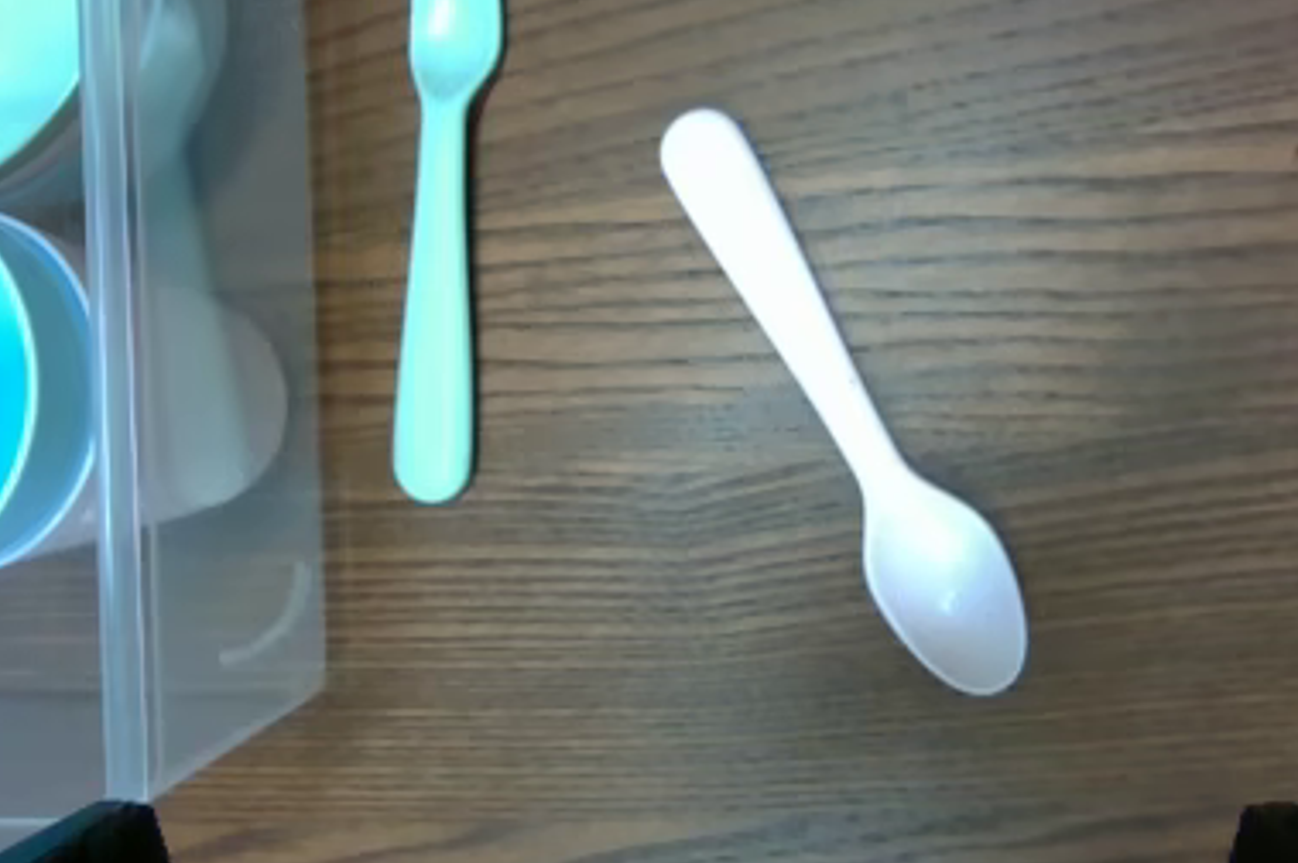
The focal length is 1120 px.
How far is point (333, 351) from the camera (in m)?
0.307
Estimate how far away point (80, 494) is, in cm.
21.8
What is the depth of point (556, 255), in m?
0.293
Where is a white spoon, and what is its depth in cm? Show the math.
Location: (936, 563)
Edges: (707, 111), (997, 690)
Apparent span = sqrt((997 - 707)**2 + (690 - 111)**2) = 648 px
True span ~ 15.8 cm
Depth = focal length * true span / apparent span = 1120 * 15.8 / 648 = 27.3 cm
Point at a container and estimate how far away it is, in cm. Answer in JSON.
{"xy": [39, 686], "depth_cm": 32.8}
